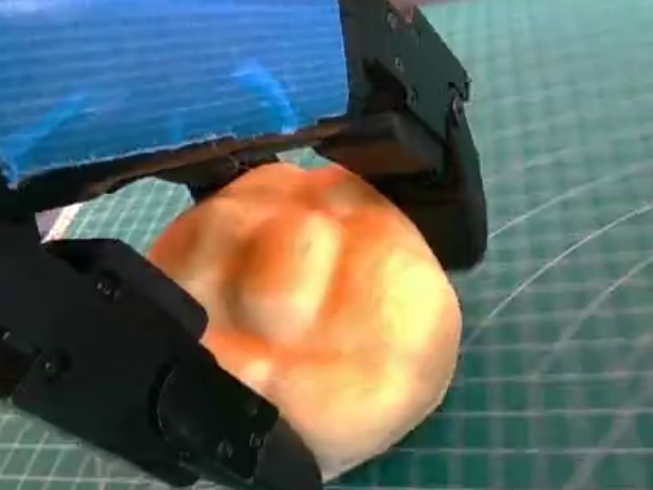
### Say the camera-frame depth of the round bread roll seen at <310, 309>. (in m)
about 0.133 m

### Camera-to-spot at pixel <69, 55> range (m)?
about 0.059 m

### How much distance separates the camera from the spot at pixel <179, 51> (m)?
about 0.067 m

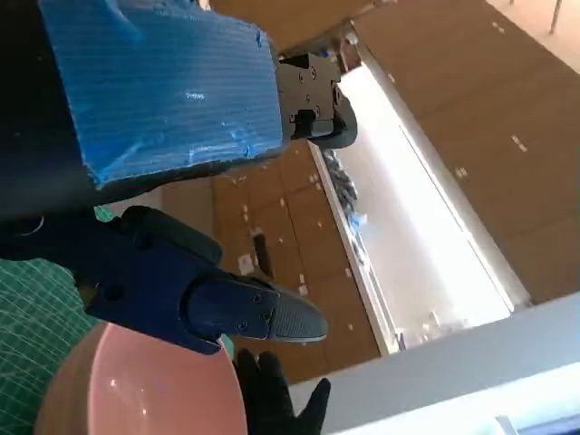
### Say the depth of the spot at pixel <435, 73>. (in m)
about 2.377 m

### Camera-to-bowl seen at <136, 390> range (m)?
about 0.322 m

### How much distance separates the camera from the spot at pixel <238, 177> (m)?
about 2.566 m

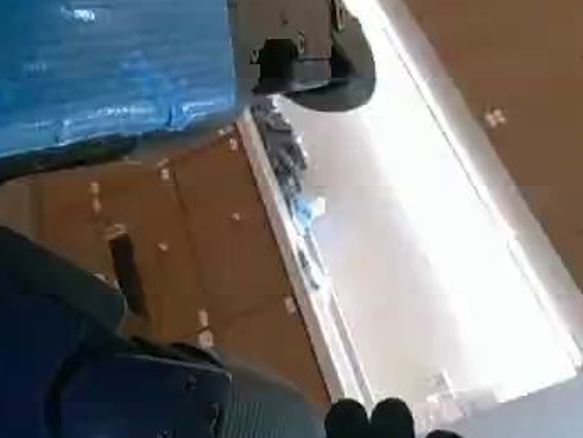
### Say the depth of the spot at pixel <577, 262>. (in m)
about 1.686 m

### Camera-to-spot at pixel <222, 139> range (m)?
about 2.254 m

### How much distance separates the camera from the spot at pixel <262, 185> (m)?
about 2.112 m

